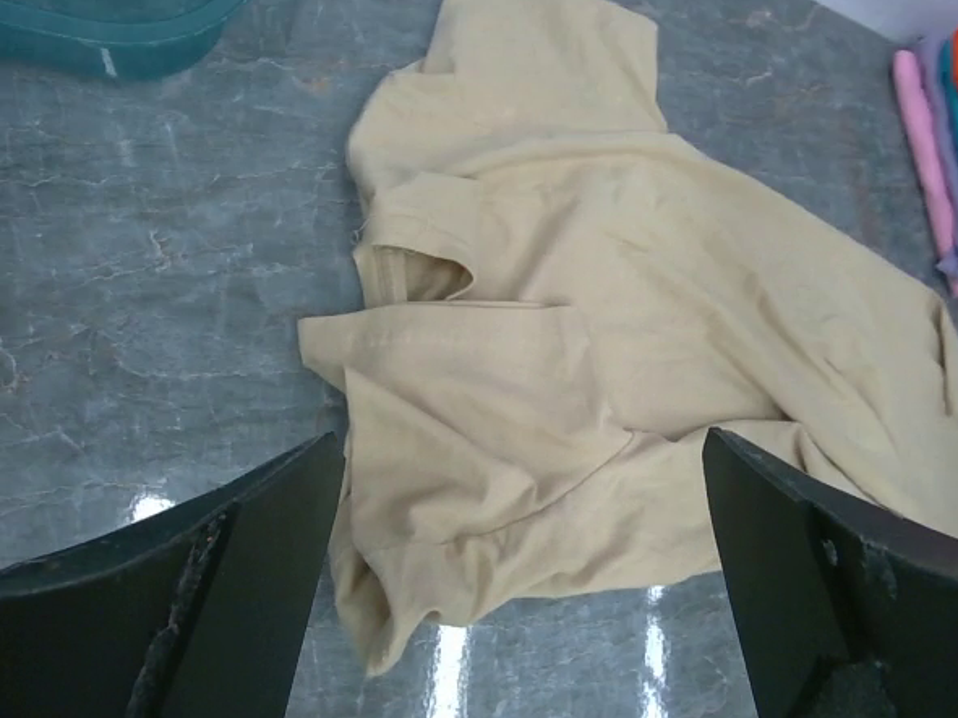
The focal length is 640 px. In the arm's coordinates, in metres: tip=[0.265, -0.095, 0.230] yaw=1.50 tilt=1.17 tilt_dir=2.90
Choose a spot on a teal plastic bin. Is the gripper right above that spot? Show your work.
Teal plastic bin: pixel (109, 28)
Going straight down, the gripper lands at: (374, 498)
Error right in the image ≈ -0.138 m
Error up in the image ≈ 0.196 m
Image right, in the arm's axes = (cos(yaw), sin(yaw)) = (cos(1.50), sin(1.50)) = (0.071, 0.997)
Image up, in the arm's axes = (-sin(yaw), cos(yaw)) = (-0.997, 0.071)
Move = error right × image right + error up × image up = -0.138 × (0.071, 0.997) + 0.196 × (-0.997, 0.071) = (-0.205, -0.124) m
New position = tip + move = (0.265, -0.095) + (-0.205, -0.124) = (0.060, -0.219) m
Length of the move = √((-0.205)² + (-0.124)²) = 0.240 m
Lined up (within 0.02 m)? 0.240 ≥ 0.02, so no
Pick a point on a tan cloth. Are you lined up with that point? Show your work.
Tan cloth: pixel (589, 295)
Going straight down, the gripper lands at: (374, 498)
Error right in the image ≈ 0.139 m
Error up in the image ≈ 0.138 m
Image right, in the arm's axes = (cos(yaw), sin(yaw)) = (cos(1.50), sin(1.50)) = (0.071, 0.997)
Image up, in the arm's axes = (-sin(yaw), cos(yaw)) = (-0.997, 0.071)
Move = error right × image right + error up × image up = 0.139 × (0.071, 0.997) + 0.138 × (-0.997, 0.071) = (-0.128, 0.148) m
New position = tip + move = (0.265, -0.095) + (-0.128, 0.148) = (0.137, 0.053) m
Length of the move = √((-0.128)² + 0.148²) = 0.196 m
Lined up (within 0.02 m)? 0.196 ≥ 0.02, so no
